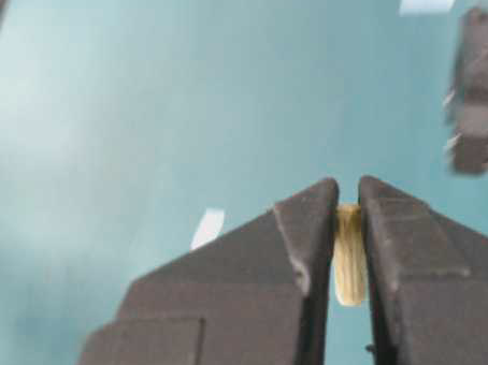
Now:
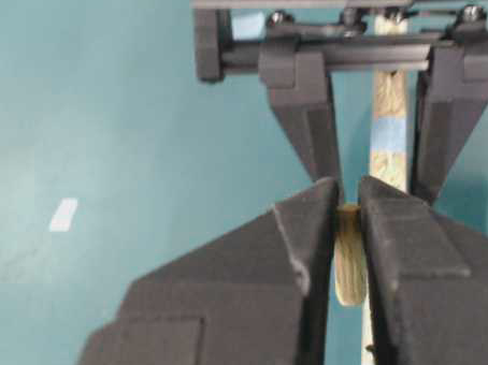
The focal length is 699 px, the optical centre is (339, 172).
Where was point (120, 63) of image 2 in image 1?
[263, 11]
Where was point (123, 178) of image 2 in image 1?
[267, 172]
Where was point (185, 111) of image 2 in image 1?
[344, 89]
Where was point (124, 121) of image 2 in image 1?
[267, 93]
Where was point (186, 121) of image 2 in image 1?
[346, 105]
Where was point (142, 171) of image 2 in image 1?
[291, 165]
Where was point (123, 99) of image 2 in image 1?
[266, 61]
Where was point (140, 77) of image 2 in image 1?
[287, 34]
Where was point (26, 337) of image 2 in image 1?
out of view
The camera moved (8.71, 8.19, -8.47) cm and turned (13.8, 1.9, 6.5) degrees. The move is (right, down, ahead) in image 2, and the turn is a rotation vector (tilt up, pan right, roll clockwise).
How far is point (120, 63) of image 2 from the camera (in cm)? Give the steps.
In image 1: (263, 11)
Lens distortion: small
Without the rotation = (263, 11) rotated by (-13.8, -1.9, -6.5) degrees = (234, 192)
Shift in y = 192 − 63 = 129 px
Pixels from centre = 192 − 172 = 20 px
Depth = (focal length × move down − pixels from centre × move ahead) ÷ shift = (699 × 8.19 − 20 × (-8.47)) ÷ 129 = (5724.81 − (-169.4)) ÷ 129 = 5894.21 ÷ 129 = 45.7 cm
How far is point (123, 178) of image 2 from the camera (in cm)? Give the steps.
In image 1: (267, 172)
Lens distortion: small
Without the rotation = (267, 172) rotated by (-13.8, -1.9, -6.5) degrees = (251, 354)
Shift in y = 354 − 178 = 176 px
Pixels from centre = 354 − 172 = 182 px
Depth = (focal length × move down − pixels from centre × move ahead) ÷ shift = (699 × 8.19 − 182 × (-8.47)) ÷ 176 = (5724.81 − (-1541.54)) ÷ 176 = 7266.35 ÷ 176 = 41.3 cm
